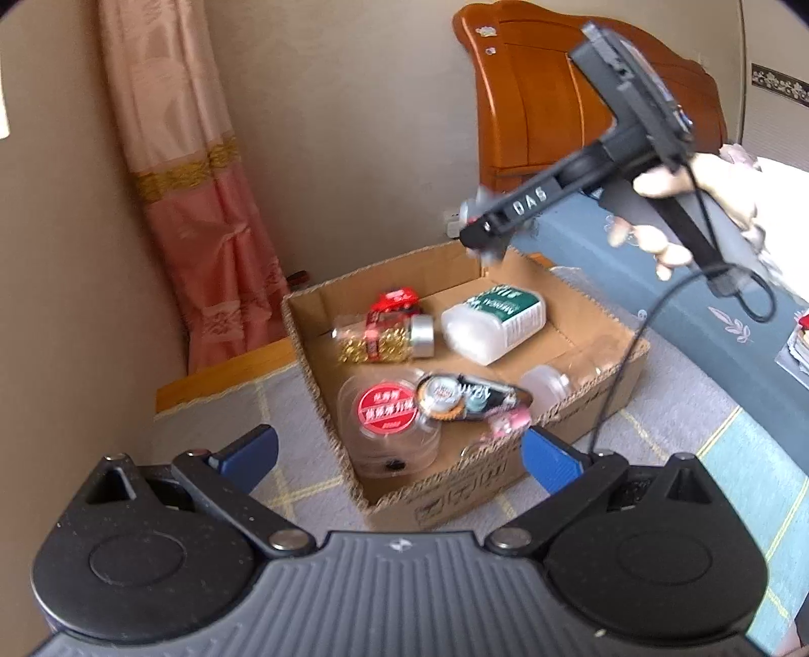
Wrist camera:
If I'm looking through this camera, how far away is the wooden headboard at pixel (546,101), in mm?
About 929 millimetres from the camera.
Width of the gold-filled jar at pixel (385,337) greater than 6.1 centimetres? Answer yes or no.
No
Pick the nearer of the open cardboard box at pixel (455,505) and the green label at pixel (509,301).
The closer one is the open cardboard box.
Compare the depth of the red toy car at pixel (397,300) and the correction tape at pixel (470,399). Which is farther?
My answer is the red toy car.
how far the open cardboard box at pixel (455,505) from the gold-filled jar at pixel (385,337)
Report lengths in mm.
That's roughly 165 millimetres.
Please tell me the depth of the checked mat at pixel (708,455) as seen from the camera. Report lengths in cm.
It's 25 centimetres away.
